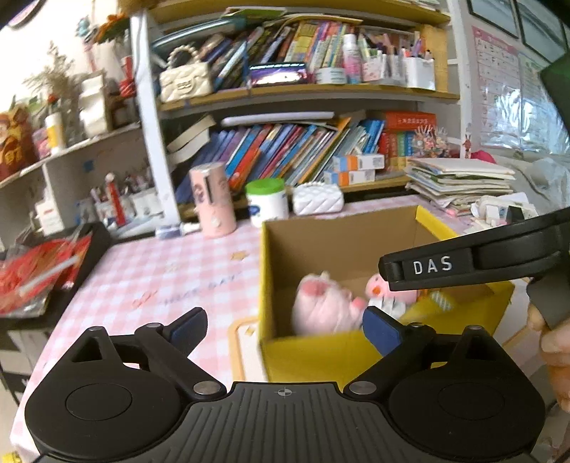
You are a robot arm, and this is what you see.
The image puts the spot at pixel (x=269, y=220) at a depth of 362mm.
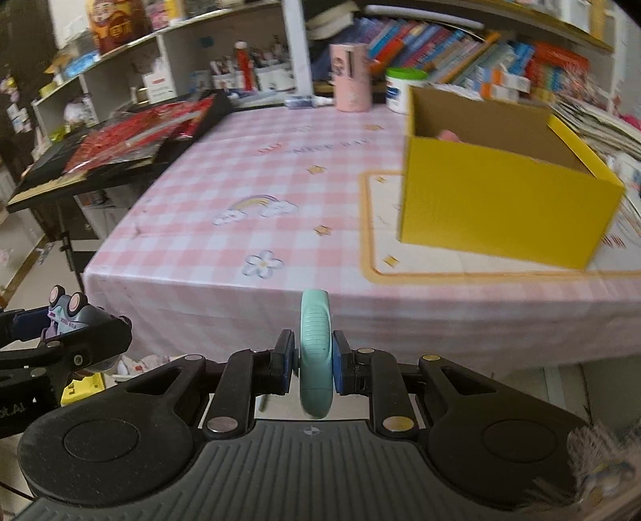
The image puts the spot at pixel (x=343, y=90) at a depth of 584mm.
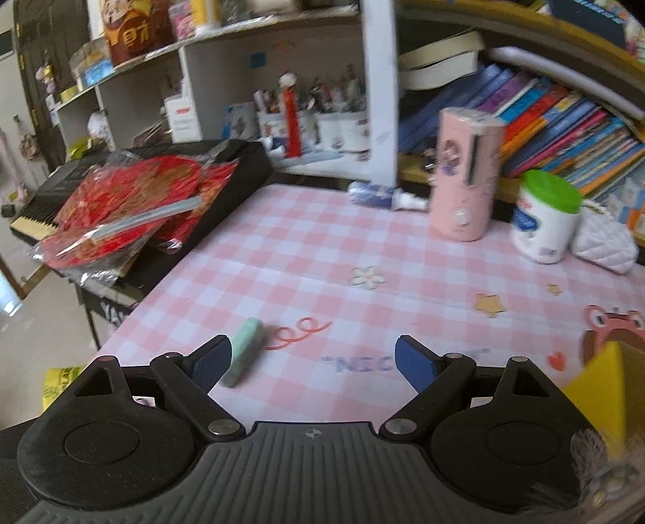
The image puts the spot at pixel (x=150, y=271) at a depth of 356mm.
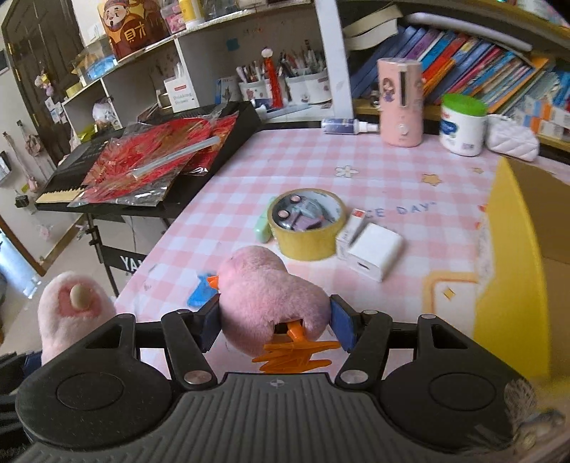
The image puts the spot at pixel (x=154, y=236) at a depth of 1278mm.
